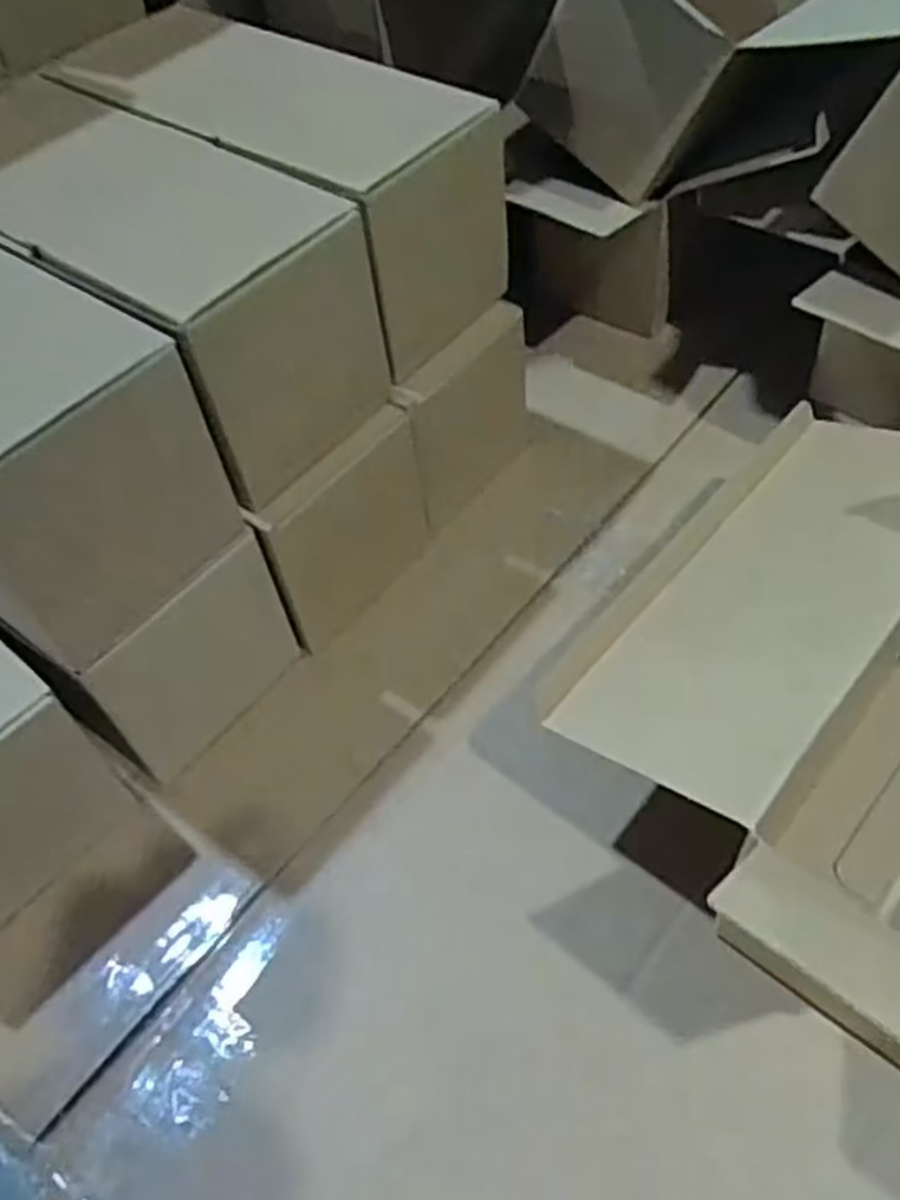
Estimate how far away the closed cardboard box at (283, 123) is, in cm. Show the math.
Opposite edges: (139, 20), (481, 315)
True size ≈ 21.9 cm
Size in pixels = √((481 - 139)² + (315 - 20)²) = 452 px
Focal length ≈ 900 px
Depth = focal length × true size / size in pixels = 900 × 21.9 / 452 = 43.6 cm
